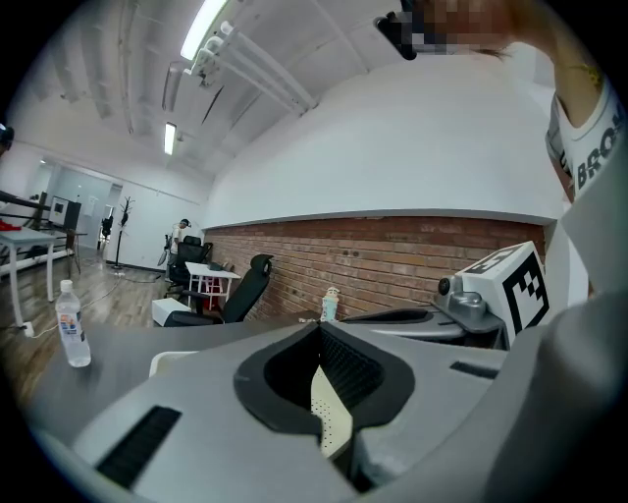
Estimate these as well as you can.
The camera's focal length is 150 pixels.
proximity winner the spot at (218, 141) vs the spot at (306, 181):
the spot at (306, 181)
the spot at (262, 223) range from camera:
1661 mm
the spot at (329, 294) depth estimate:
844 mm
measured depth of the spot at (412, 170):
635 mm
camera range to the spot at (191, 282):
1859 mm
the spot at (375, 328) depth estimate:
111 mm
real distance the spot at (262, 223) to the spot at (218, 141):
2568 mm
